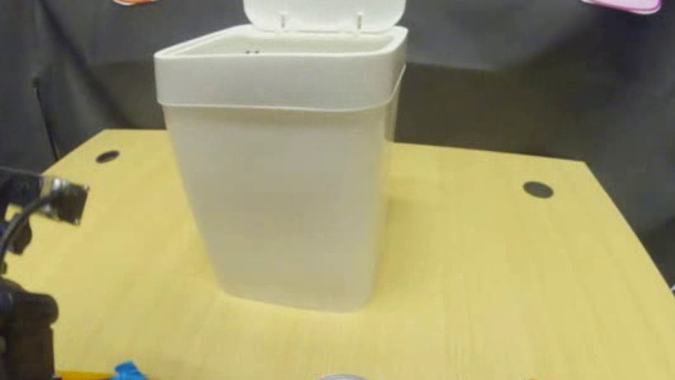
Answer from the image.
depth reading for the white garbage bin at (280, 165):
31.2 centimetres.
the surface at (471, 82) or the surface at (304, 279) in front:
The surface at (304, 279).
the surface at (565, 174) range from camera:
66.3 centimetres.
